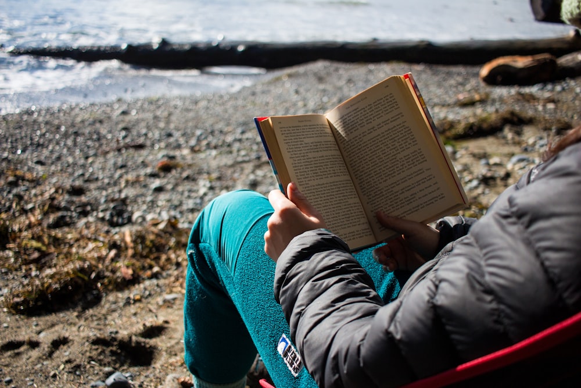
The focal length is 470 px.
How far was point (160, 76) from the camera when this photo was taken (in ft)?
36.6

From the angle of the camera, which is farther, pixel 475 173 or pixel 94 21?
pixel 94 21

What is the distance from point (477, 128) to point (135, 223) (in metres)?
4.05

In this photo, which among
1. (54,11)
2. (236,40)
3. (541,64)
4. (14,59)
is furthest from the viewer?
(54,11)

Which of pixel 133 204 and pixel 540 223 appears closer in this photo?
pixel 540 223

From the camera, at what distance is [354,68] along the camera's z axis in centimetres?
1045

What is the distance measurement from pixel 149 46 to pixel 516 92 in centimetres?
902

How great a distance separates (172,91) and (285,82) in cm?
238

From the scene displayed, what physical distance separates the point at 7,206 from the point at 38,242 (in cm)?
80

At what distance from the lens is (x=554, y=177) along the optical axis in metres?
0.86

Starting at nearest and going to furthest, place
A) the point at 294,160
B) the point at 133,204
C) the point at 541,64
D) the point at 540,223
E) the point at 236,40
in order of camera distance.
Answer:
the point at 540,223, the point at 294,160, the point at 133,204, the point at 541,64, the point at 236,40

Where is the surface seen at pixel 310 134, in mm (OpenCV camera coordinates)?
(75, -221, 1744)

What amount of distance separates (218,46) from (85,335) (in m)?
10.9

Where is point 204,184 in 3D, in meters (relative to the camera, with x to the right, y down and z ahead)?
(-0.86, -0.09, 4.69)

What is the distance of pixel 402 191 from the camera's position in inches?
67.7

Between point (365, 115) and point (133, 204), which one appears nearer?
point (365, 115)

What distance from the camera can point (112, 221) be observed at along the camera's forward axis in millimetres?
3922

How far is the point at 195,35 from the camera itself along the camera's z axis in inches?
550

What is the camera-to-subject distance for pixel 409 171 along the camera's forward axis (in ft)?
5.60

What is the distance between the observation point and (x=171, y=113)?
7.36 meters

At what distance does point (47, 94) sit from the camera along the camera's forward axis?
8.75m

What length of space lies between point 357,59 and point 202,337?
1075cm

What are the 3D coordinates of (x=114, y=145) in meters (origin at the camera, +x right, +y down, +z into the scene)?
(-2.19, -0.61, 5.82)
